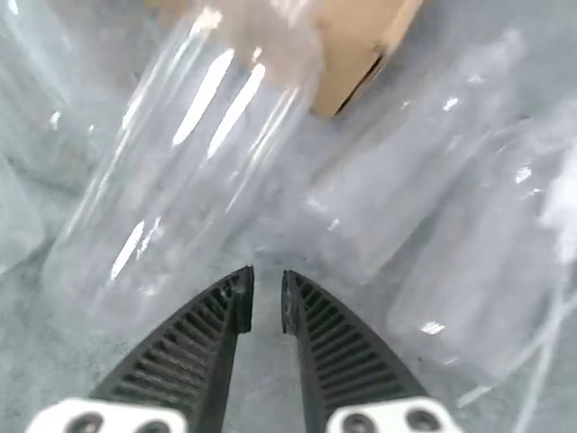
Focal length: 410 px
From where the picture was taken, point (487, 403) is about 16.6 cm away.
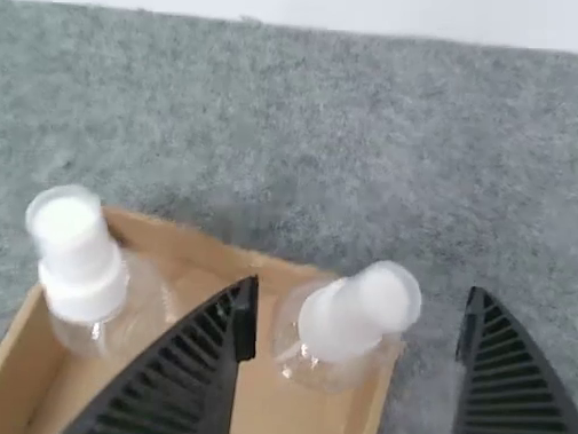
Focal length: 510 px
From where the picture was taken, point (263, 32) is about 43.3 cm away.
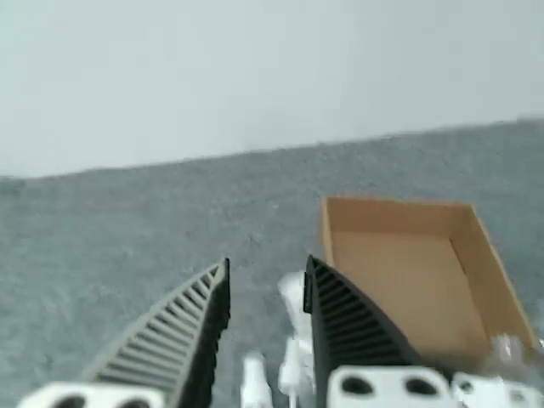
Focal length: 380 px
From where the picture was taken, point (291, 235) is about 41.8 cm away.
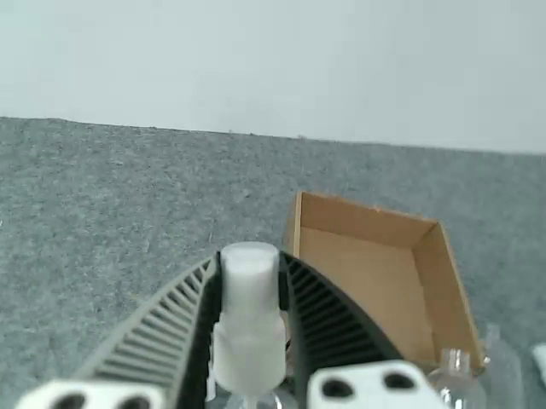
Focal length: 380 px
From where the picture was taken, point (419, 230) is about 44.9 cm away.
